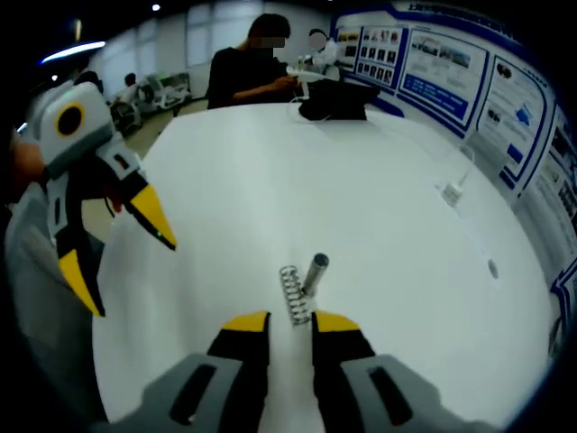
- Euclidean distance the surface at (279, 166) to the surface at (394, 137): 393 mm
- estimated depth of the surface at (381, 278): 175 mm
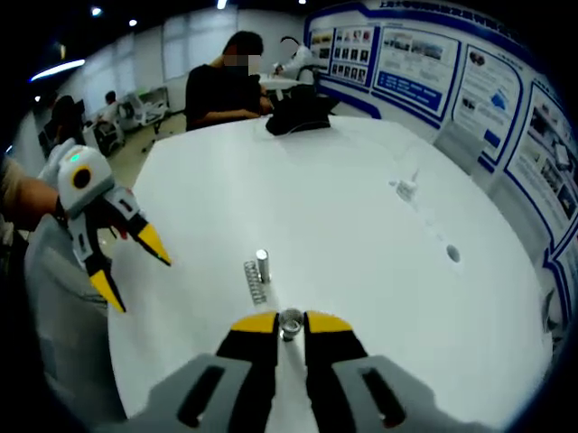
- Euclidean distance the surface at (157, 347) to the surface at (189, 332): 52 mm
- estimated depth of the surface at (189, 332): 169 mm
